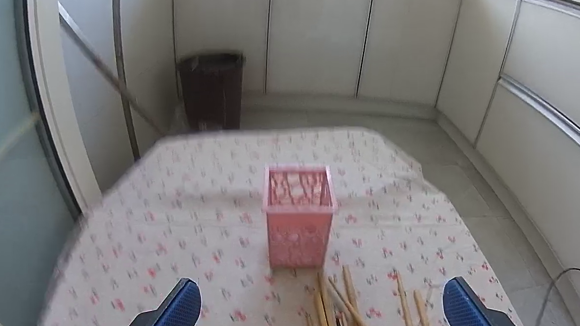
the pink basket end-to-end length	12cm.
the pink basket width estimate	7cm.
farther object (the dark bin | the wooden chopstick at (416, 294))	The dark bin.
